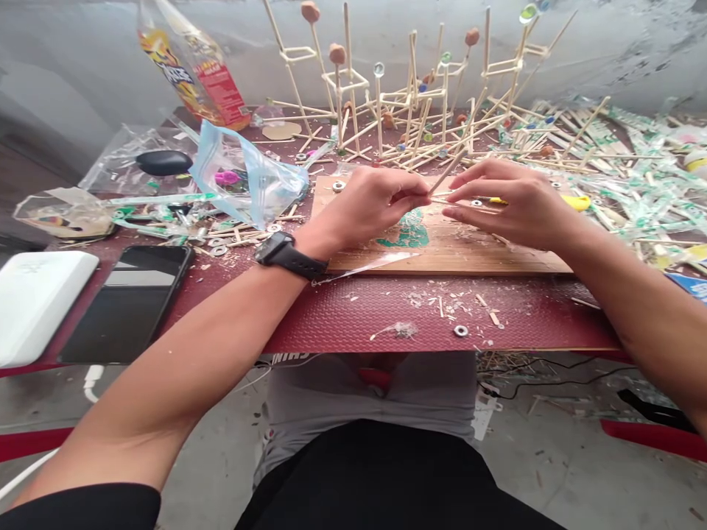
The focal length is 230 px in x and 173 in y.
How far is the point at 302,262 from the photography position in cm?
20.5

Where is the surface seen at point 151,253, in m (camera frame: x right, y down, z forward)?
(-0.239, -0.018, 0.304)

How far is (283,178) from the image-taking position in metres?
0.31

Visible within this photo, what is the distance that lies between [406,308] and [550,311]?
0.16 m

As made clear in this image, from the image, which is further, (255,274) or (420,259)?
(420,259)

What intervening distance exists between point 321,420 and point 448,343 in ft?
1.24

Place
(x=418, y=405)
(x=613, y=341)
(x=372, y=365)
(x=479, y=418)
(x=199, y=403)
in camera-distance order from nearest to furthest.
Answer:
(x=199, y=403) < (x=613, y=341) < (x=418, y=405) < (x=372, y=365) < (x=479, y=418)

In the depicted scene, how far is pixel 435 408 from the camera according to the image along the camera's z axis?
1.492 ft

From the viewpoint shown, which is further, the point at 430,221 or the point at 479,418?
the point at 479,418

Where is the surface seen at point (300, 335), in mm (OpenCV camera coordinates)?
(-53, 95, 244)

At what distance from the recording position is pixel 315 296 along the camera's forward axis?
266 mm

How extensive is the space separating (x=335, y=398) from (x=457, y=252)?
46.7 centimetres

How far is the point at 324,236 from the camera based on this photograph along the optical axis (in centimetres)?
21.0

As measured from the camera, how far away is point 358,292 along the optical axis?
0.26m

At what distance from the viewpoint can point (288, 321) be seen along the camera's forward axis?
0.26 m

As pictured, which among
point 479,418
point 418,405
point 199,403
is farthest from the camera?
point 479,418

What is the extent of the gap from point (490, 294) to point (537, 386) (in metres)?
1.13

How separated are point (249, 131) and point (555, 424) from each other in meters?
1.59

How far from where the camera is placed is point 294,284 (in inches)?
8.60

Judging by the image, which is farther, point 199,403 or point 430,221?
point 430,221

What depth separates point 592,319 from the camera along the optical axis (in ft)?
0.75

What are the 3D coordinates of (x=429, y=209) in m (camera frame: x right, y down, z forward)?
(0.100, -0.097, 0.299)

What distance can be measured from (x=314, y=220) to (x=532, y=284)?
264 millimetres
